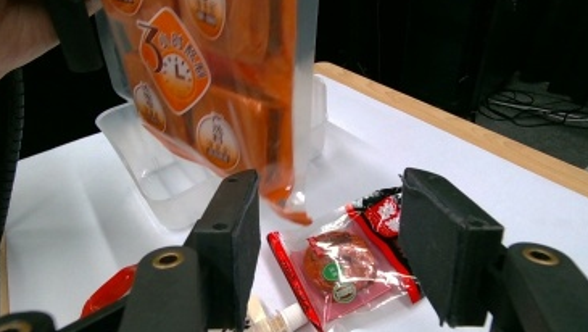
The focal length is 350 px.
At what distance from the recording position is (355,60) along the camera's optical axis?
5.240 feet

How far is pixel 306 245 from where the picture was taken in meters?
0.311

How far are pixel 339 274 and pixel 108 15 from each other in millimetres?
247

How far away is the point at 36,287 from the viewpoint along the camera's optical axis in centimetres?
32.3

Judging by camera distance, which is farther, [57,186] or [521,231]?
[57,186]

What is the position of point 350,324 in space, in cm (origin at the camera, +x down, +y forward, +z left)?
(12.4, 26.9, -4.4)

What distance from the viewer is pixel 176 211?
342 millimetres

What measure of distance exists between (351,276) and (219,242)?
9.12 inches

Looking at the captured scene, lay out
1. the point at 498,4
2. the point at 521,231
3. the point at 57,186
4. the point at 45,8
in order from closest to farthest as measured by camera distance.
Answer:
the point at 45,8 < the point at 521,231 < the point at 57,186 < the point at 498,4

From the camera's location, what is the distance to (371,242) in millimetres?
309

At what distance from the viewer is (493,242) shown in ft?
0.226

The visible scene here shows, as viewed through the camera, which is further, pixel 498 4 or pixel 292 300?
pixel 498 4

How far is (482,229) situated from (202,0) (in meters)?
0.164

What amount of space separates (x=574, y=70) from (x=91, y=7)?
7.094ft

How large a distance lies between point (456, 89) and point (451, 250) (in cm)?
172.8

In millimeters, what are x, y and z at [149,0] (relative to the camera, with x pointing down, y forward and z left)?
(-93, 198, 81)

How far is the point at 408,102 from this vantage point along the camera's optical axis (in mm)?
562

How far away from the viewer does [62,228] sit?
382mm

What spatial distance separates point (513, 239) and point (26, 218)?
0.514 metres

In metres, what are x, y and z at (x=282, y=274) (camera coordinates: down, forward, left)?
(0.097, 0.312, 0.010)

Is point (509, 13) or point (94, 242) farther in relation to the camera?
point (509, 13)

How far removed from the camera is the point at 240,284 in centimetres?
7.7

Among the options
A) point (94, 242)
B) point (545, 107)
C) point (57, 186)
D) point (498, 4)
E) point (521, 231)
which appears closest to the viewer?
point (521, 231)
